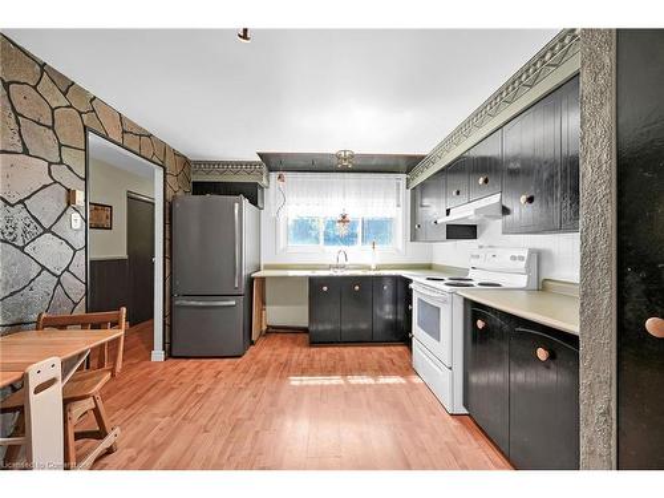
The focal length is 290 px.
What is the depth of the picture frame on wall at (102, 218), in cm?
376.4
